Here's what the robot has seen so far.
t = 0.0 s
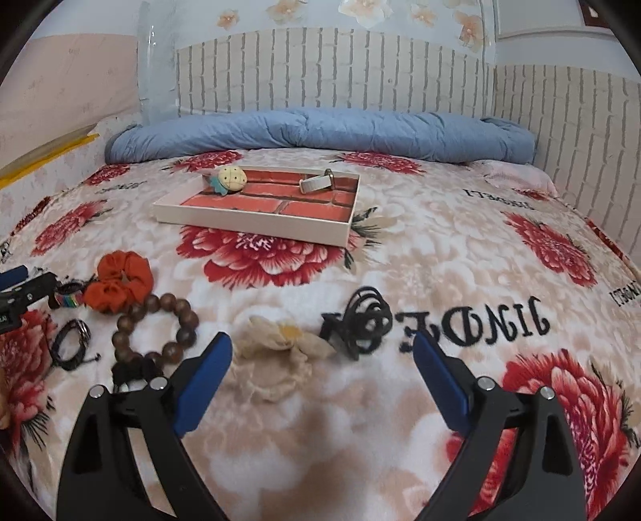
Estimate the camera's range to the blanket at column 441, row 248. I'd estimate 12.5 inches.
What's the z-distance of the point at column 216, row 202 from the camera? Maybe 16.5 inches.
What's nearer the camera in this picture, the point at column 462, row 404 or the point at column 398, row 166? Looks like the point at column 462, row 404.
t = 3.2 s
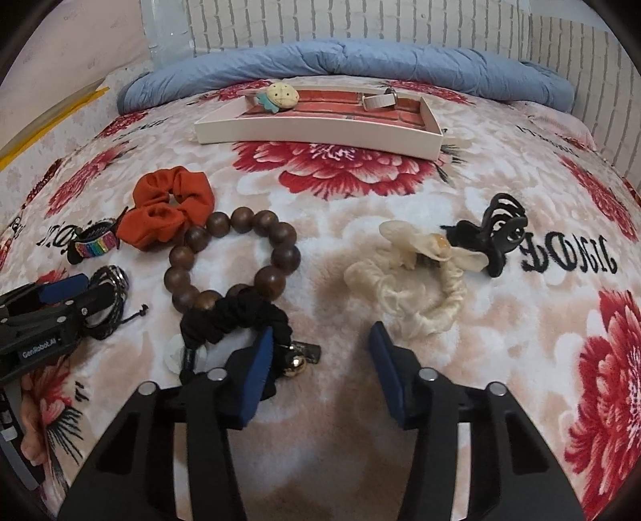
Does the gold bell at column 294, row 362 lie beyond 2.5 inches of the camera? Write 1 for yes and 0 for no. 1
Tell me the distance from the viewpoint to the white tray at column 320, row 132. The camera is 10.2 inches from the white tray at column 320, row 132.
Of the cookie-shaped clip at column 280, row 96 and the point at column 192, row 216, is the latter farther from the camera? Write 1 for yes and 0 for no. 0
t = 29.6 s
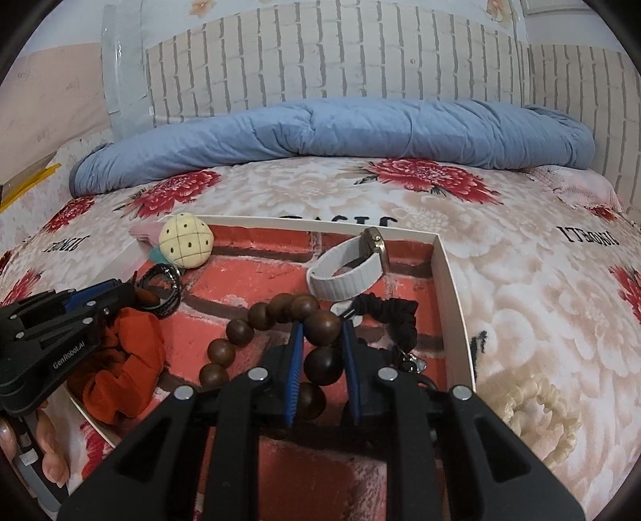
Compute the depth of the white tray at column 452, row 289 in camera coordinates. 6.2 inches or so.
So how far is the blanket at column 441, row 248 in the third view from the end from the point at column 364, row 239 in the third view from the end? Looks like 4.3 inches.
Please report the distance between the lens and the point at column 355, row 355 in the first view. I'd estimate 6.8 inches.
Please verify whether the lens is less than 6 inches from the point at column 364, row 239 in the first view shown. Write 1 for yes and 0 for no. 0
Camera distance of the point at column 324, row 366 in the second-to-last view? The camera is 4.3 inches from the point at column 324, row 366 in the second-to-last view.
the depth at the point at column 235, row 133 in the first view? I'd estimate 31.2 inches.
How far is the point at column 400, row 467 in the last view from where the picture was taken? Close to 1.5 inches.
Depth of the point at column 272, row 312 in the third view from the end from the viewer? 8.9 inches from the camera.
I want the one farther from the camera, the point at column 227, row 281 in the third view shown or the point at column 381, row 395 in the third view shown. That's the point at column 227, row 281 in the third view shown.
